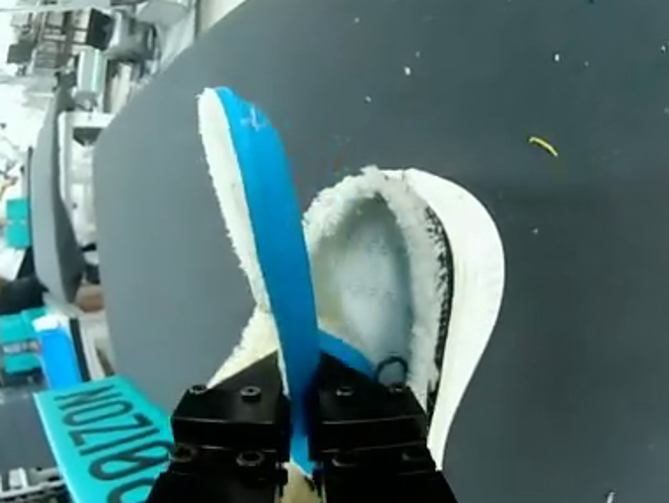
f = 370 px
Q1. Would you say pixel [123, 442] lies more than 200mm from where the camera is?
A1. Yes.

Q2. Would you say pixel [455, 180] lies more than 110mm from where the camera is?
A2. Yes.

Q3. Would you say pixel [476, 486] lies more than 90mm from where the camera is?
A3. Yes.

